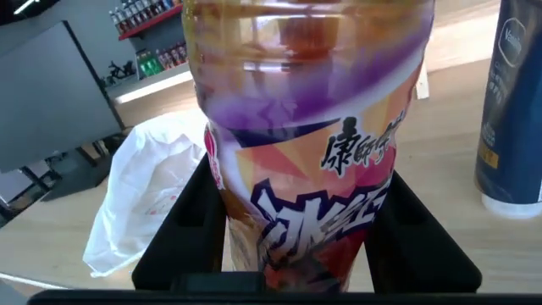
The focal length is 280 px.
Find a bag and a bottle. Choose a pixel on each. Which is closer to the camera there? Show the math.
Bag: at (161, 152), depth ~ 63.4 cm
Bottle: at (303, 97), depth ~ 5.9 cm
Depths: 5.9 < 63.4
Closer: bottle
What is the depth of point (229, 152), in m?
0.073
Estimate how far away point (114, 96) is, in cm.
74.3
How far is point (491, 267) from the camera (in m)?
0.242
